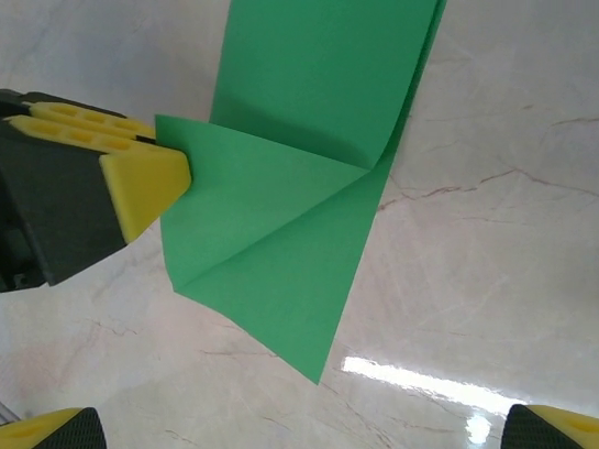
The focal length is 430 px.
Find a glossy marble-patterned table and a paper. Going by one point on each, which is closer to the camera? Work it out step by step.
Glossy marble-patterned table: pixel (520, 253), depth ≈ 12.9 cm
Paper: pixel (279, 242), depth ≈ 19.0 cm
Comparison: 12.9 < 19.0
Answer: glossy marble-patterned table
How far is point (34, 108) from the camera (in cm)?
16.5
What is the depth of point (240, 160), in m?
0.17
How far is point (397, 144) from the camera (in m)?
0.15
